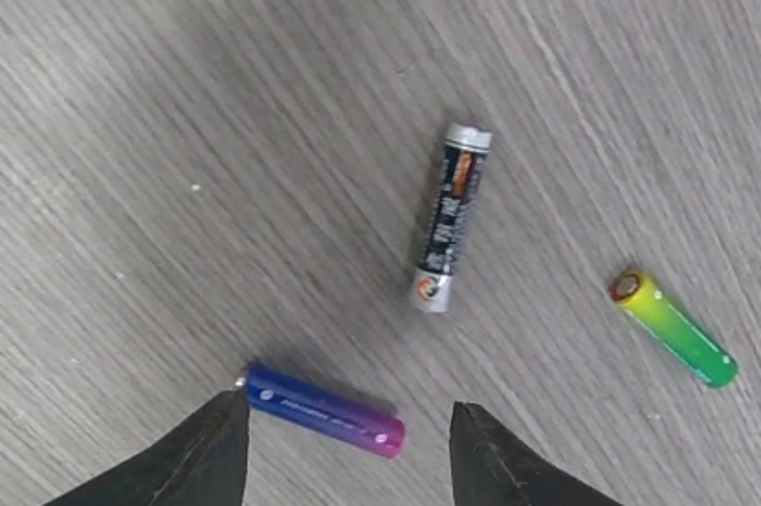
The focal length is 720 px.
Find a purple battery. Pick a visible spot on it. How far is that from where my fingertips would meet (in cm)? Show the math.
Where the fingertips would meet: pixel (346, 409), depth ≈ 14.9 cm
Purple battery: pixel (323, 407), depth ≈ 17.4 cm
Ahead = object depth - fingertip depth = 17.4 - 14.9 = 2.5 cm
Right of the fingertips ≈ -0.6 cm
Down from the fingertips ≈ 0.3 cm
Straight-line distance = √(ahead² + right² + down²) = √(2.5² + (-0.6)² + 0.3²) = 2.6 cm
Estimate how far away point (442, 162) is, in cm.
16.3
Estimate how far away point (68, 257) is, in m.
0.154
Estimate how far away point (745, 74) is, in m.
0.170
